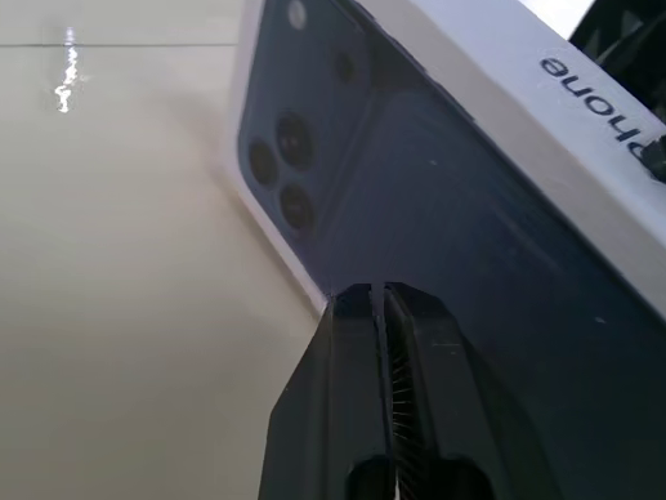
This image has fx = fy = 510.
Operator: At what distance from the camera does point column 317, row 178 appear? Use a full sentence.
Robot: The depth at point column 317, row 178 is 14.0 centimeters.
Operator: What's the as-the-crow-flies distance from point column 195, row 195 to point column 331, row 303? Use a full sentence.
Robot: The actual distance between point column 195, row 195 and point column 331, row 303 is close to 10.7 centimeters.
Operator: What's the spatial distance between point column 316, row 116 and point column 591, row 190? Use a full sentence.
Robot: The distance from point column 316, row 116 to point column 591, row 190 is 7.2 centimeters.
Operator: how far away is point column 195, row 195 from the camera in this shot
Use a full sentence.
Robot: The depth of point column 195, row 195 is 18.3 centimeters.
Operator: Tell me how far into the scene point column 591, row 190 sits, measured from the camera. Use a full sentence.
Robot: The distance between the lens and point column 591, row 190 is 8.4 centimeters.
Operator: Tell me: point column 316, row 116 or point column 597, row 321, which is nearer the camera? Use a full sentence.
Robot: Depth-wise, of point column 316, row 116 and point column 597, row 321, the nearer is point column 597, row 321.
Operator: What's the depth of point column 640, row 271 in this frame? Use a full sentence.
Robot: The distance from the camera to point column 640, row 271 is 8.1 centimeters.
